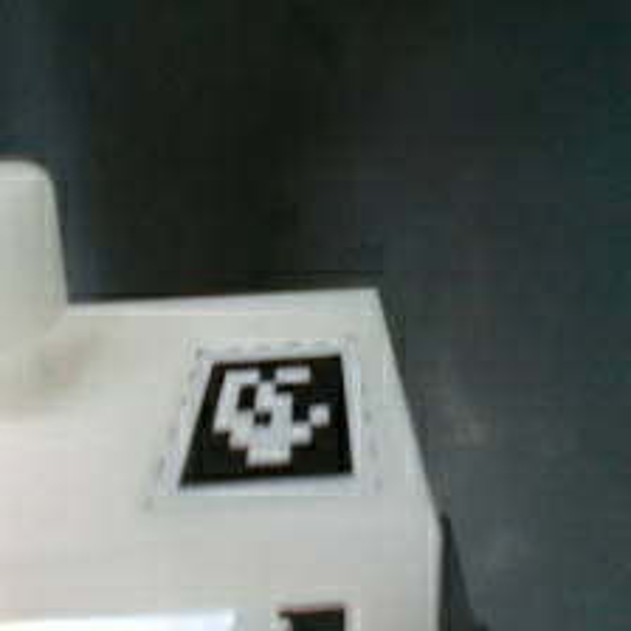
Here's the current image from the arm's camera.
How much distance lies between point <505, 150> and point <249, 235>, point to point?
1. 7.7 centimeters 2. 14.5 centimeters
1

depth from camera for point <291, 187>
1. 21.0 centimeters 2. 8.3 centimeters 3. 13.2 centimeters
3

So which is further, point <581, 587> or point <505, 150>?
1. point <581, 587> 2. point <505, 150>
1

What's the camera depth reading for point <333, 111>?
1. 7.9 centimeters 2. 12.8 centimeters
2

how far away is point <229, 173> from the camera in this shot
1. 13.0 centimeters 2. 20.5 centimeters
1

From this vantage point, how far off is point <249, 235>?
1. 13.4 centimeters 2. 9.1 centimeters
1

